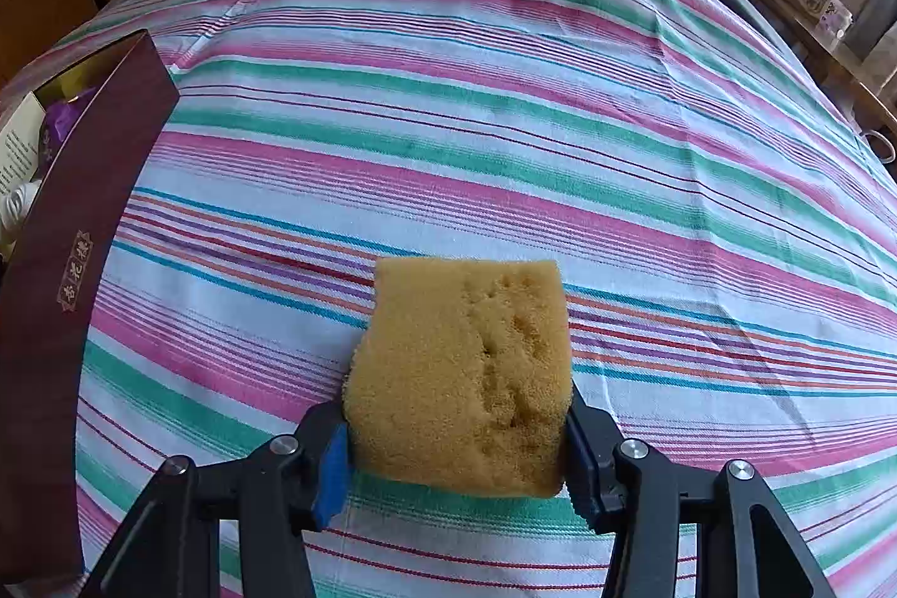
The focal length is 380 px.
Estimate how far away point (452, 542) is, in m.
0.098
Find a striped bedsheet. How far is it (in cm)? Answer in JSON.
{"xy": [522, 98], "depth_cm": 18.7}
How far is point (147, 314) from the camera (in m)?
0.117
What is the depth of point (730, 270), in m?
0.153
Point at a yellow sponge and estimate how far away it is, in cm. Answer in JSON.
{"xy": [463, 372], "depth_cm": 9.4}
